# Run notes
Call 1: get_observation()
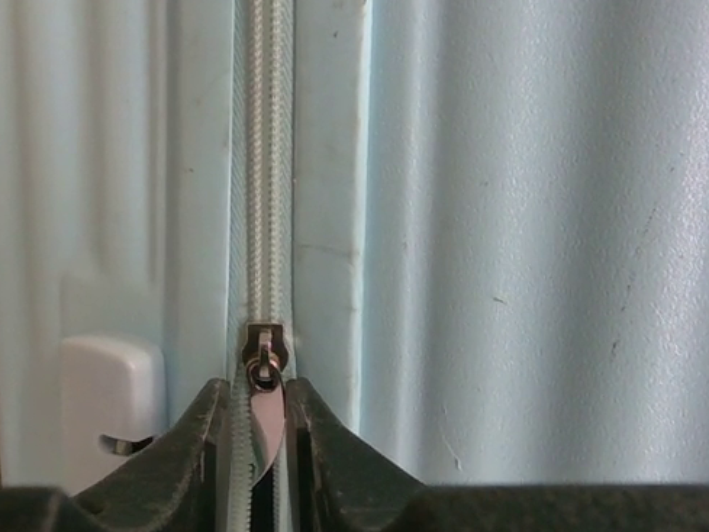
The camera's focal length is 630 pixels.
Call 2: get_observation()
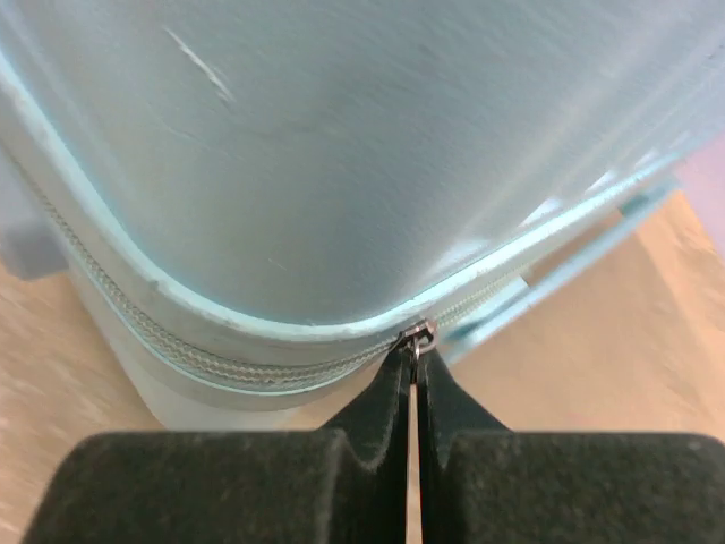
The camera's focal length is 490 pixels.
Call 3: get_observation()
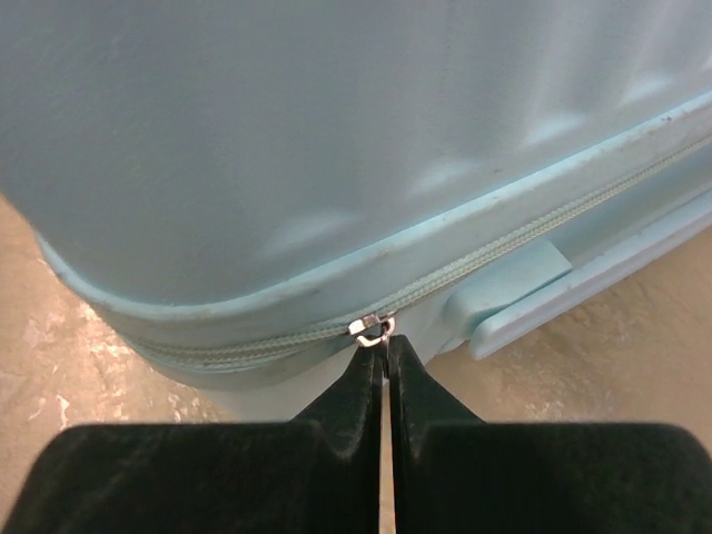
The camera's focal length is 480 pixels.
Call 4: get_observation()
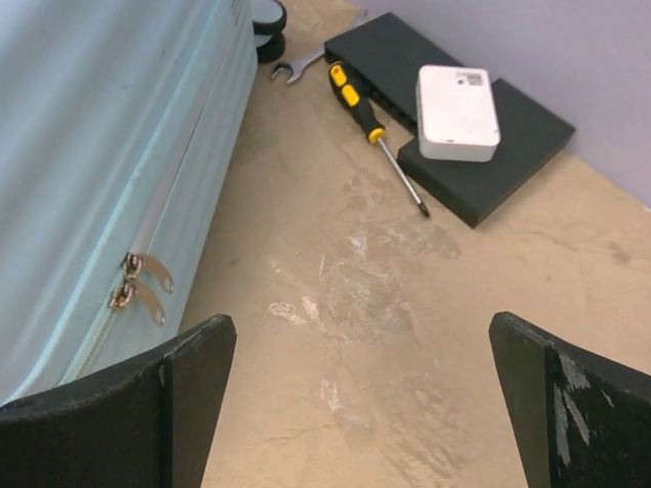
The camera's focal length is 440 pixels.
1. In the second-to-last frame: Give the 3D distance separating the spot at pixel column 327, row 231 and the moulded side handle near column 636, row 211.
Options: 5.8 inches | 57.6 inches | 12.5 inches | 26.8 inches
5.8 inches
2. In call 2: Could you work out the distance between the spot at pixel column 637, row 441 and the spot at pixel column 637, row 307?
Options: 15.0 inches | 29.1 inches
15.0 inches
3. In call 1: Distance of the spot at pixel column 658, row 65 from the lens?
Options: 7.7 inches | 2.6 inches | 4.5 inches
4.5 inches
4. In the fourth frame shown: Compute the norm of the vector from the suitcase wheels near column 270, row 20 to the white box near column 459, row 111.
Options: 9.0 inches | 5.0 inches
9.0 inches
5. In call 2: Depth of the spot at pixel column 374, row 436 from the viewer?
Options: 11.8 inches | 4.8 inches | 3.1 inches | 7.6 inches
3.1 inches
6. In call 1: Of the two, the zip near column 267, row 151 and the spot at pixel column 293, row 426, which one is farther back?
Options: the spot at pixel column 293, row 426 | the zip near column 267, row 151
the zip near column 267, row 151
